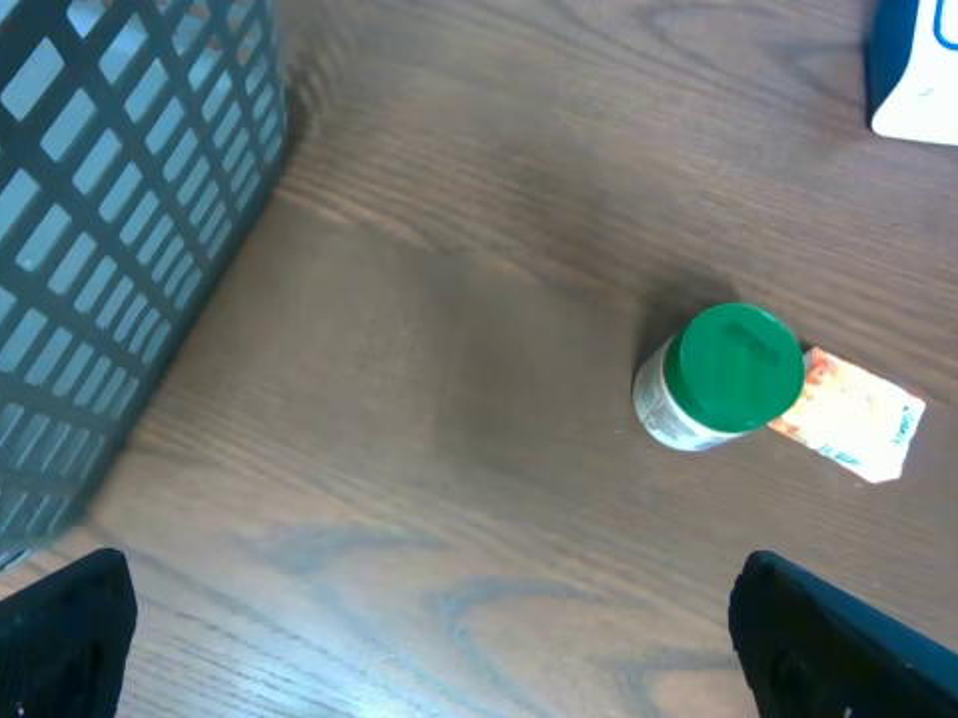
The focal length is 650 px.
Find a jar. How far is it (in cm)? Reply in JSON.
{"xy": [717, 385], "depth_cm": 33.0}
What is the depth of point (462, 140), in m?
0.467
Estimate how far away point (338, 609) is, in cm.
37.4
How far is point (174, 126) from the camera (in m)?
0.285
